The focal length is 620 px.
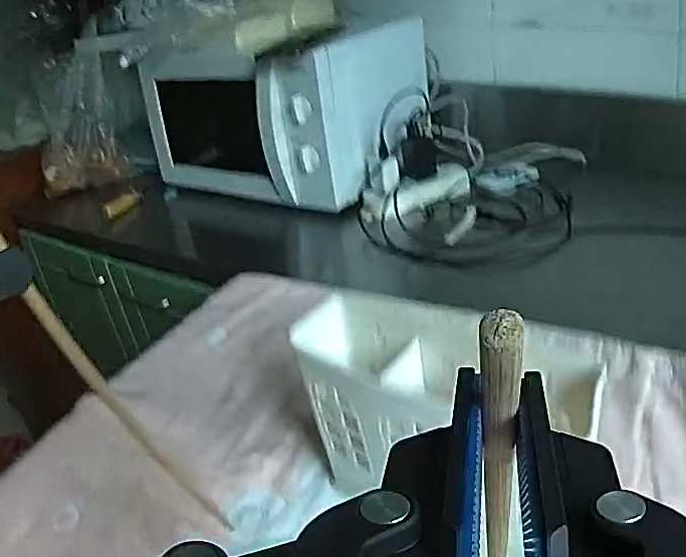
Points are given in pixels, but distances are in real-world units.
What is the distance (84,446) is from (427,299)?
40.8 centimetres

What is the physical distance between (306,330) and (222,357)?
255 mm

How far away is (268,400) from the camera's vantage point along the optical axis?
0.567 m

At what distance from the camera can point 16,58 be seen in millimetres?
1262

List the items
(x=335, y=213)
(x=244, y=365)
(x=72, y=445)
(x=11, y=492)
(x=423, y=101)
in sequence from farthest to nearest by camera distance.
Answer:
(x=423, y=101)
(x=335, y=213)
(x=244, y=365)
(x=72, y=445)
(x=11, y=492)

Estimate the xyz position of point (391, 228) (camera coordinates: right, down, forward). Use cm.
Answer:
(6.8, -7.1, 87.2)

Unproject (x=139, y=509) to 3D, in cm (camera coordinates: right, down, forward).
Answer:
(-17.7, 18.9, 47.2)

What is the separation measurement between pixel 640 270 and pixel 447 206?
0.317m

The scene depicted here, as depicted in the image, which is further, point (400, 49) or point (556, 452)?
point (400, 49)

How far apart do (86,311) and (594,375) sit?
111.2cm

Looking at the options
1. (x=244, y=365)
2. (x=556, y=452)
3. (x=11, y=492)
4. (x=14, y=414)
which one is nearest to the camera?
(x=556, y=452)

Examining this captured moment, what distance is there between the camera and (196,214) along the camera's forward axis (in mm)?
1039

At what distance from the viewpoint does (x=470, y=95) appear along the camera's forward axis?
1075 millimetres

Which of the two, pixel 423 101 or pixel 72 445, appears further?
pixel 423 101

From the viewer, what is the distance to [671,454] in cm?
41.5

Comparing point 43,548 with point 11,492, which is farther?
point 11,492

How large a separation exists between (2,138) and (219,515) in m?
1.189

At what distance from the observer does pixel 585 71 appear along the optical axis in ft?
3.099

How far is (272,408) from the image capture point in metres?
0.557

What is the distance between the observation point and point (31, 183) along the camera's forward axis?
127.9 cm

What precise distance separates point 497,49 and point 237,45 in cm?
45.4

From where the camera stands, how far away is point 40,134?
1.343 m

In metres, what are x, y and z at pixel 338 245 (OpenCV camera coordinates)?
(-0.006, -0.045, 0.854)
